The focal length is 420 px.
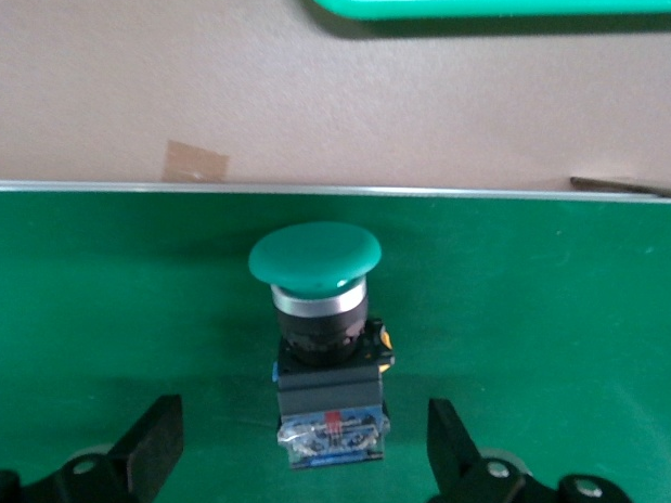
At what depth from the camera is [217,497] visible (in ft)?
0.549

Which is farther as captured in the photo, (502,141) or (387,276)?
(502,141)

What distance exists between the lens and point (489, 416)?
16.6 centimetres

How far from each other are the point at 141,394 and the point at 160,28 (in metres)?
0.155

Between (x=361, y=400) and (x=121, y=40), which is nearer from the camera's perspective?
(x=361, y=400)

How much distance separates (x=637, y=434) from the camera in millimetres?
173

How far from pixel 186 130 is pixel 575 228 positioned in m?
0.170

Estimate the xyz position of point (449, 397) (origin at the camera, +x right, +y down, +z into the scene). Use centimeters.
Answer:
(4.5, 5.7, 16.3)

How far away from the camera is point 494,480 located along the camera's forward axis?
0.099 meters

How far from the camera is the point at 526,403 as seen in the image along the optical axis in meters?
0.166

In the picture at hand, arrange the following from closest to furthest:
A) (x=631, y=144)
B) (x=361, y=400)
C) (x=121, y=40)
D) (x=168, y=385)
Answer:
(x=361, y=400) → (x=168, y=385) → (x=121, y=40) → (x=631, y=144)

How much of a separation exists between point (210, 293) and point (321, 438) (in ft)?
0.203

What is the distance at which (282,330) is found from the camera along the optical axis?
13.6cm

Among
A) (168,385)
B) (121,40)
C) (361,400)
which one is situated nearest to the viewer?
(361,400)

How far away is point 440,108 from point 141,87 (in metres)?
0.139

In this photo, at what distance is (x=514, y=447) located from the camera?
0.560 ft

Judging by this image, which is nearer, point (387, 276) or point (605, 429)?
point (387, 276)

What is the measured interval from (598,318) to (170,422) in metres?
0.160

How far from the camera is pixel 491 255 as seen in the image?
14.9cm

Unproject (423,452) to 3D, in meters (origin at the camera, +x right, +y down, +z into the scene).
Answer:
(0.036, 0.082, 0.168)

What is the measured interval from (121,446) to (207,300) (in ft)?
0.167

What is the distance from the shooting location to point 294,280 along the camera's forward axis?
12.2cm

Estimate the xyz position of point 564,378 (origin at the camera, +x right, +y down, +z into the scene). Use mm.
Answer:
(91, 51, 164)
